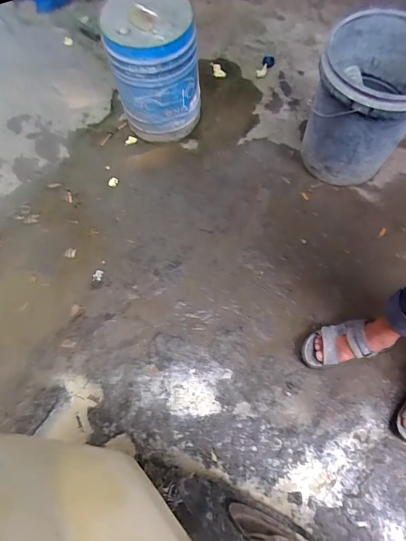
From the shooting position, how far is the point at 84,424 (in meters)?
0.899

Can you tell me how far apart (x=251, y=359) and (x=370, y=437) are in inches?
14.11

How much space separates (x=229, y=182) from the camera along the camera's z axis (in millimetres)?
1173

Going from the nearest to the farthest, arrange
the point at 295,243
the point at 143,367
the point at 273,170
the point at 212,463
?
the point at 212,463, the point at 143,367, the point at 295,243, the point at 273,170

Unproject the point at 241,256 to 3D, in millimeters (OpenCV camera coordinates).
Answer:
(120, -42, 1067)

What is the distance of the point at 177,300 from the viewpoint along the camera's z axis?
1.010m

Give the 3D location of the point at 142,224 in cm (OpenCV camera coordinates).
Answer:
(-19.3, -14.8, 111.0)

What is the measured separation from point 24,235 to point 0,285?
0.586 feet

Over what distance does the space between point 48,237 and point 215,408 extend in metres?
0.750

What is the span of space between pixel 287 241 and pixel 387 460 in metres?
0.649

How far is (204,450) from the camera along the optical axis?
2.816 feet

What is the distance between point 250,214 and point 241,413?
0.612 metres

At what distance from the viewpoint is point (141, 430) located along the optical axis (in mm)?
884

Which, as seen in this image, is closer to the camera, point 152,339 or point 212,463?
point 212,463

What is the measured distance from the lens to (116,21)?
931 mm

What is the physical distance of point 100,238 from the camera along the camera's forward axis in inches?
44.15

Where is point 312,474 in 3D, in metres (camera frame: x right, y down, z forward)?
(0.273, 0.510, 0.834)

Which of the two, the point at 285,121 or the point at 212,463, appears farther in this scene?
the point at 285,121

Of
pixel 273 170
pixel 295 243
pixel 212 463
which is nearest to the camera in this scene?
pixel 212 463

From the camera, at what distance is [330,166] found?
109.5 centimetres

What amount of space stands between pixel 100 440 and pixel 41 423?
0.162 meters

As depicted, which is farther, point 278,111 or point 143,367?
point 278,111

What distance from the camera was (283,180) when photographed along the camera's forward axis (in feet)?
3.855
